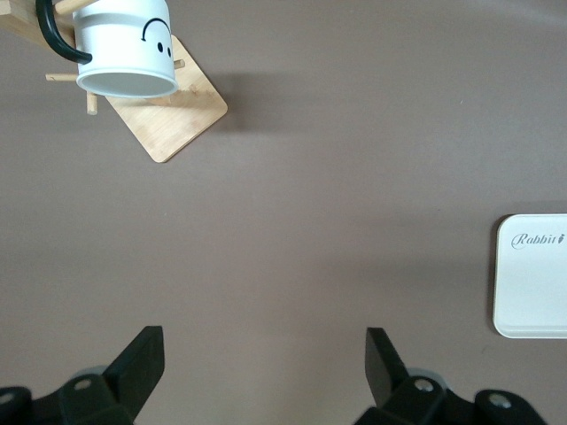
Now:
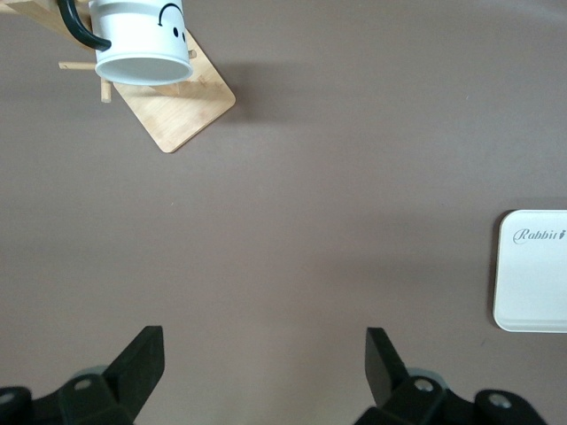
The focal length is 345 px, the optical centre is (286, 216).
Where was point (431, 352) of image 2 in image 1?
[431, 361]
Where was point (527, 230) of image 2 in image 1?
[525, 235]
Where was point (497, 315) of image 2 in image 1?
[497, 321]
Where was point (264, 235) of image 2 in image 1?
[259, 245]
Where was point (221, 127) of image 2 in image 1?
[214, 135]
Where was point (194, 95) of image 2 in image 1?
[185, 104]
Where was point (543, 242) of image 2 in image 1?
[542, 246]
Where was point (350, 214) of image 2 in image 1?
[345, 222]
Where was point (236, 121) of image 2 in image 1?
[229, 130]
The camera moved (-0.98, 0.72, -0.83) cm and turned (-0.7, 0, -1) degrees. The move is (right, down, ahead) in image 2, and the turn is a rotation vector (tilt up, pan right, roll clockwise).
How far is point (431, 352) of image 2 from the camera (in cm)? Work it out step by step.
Match in image 1: (431, 361)
Lens distortion: small
With the camera's turn undone = (431, 361) rotated by (0.7, 0, 1) degrees = (428, 359)
Disparity in y = 359 - 352 = 7 px, too small to triangulate
Depth by eye ≈ 63.6 cm
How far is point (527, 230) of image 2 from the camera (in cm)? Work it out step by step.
Match in image 1: (525, 235)
Lens distortion: small
With the camera's turn undone = (525, 235) rotated by (0.7, 0, 1) degrees = (525, 235)
Disparity in y = 235 - 230 = 5 px, too small to triangulate
Depth by eye ≈ 59.7 cm
